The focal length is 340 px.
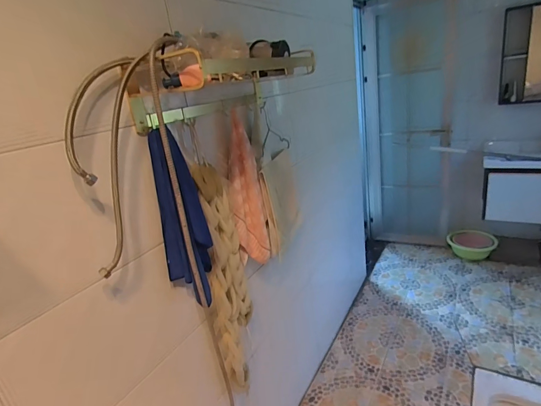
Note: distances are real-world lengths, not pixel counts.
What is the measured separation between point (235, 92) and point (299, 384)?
142.5cm

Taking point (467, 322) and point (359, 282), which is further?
point (359, 282)

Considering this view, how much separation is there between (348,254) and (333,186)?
1.567 ft

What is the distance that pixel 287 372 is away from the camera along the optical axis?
1633 millimetres

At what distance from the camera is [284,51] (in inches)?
36.67

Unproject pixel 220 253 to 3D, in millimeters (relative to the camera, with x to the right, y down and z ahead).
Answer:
(-143, 144, 967)

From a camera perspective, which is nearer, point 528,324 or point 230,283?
point 230,283

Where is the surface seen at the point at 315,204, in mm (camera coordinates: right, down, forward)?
(293, 12, 2190)

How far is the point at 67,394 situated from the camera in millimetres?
682

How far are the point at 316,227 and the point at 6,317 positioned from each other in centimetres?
172.1

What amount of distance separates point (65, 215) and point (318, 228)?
1.655m

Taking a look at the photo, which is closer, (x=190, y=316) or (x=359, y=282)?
(x=190, y=316)

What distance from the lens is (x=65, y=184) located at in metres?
0.651

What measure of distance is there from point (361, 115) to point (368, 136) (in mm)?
181

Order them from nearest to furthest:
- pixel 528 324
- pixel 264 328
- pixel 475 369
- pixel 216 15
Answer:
1. pixel 216 15
2. pixel 264 328
3. pixel 475 369
4. pixel 528 324

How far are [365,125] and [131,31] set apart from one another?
2.308 metres

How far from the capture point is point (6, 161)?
55.4 cm

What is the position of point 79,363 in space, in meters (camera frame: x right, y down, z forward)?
(-0.396, 0.332, 0.702)

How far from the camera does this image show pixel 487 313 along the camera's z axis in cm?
206.1

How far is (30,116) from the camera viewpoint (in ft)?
2.167

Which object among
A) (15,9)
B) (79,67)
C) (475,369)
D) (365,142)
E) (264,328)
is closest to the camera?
(15,9)

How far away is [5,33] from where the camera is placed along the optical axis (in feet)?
1.910

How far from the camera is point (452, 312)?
82.74 inches
